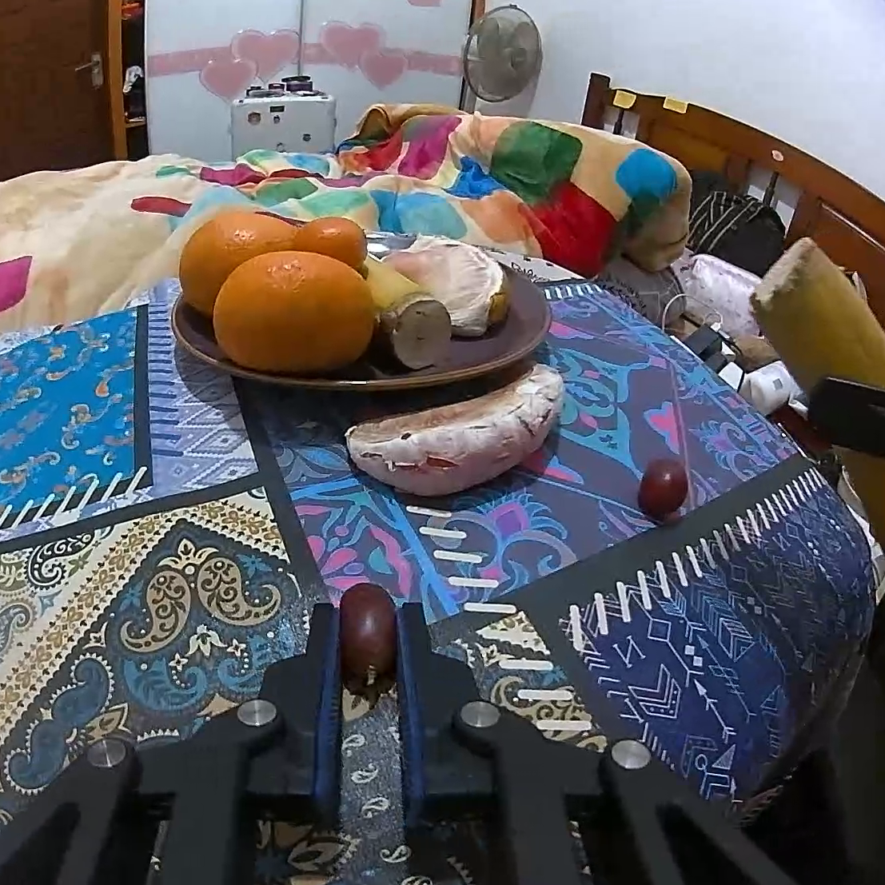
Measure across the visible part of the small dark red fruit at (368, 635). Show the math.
True span ≈ 3.0 cm
Endpoints: (368, 584), (368, 698)
Apparent span = 698 - 584 = 114 px
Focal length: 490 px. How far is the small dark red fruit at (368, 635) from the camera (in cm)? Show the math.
Distance from the camera = focal length · true span / apparent span = 490 · 3.0 / 114 = 12.9 cm
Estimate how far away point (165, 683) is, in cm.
11.6
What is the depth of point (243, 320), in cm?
16.2
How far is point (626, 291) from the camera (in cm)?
63.3
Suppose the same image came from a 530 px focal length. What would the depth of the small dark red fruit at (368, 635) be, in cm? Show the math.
Distance from the camera = focal length · true span / apparent span = 530 · 3.0 / 114 = 13.9 cm
